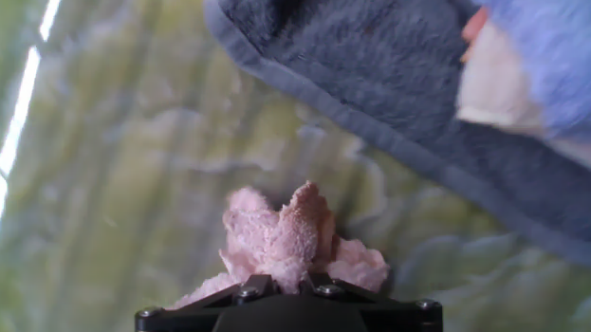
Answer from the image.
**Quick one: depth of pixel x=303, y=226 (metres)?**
0.191

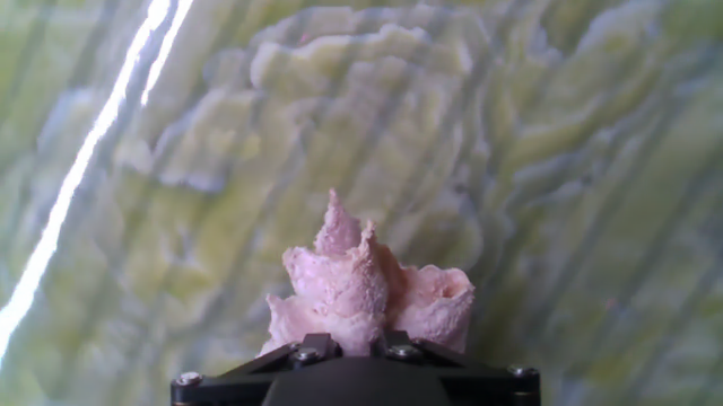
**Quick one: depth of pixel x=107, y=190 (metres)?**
0.365

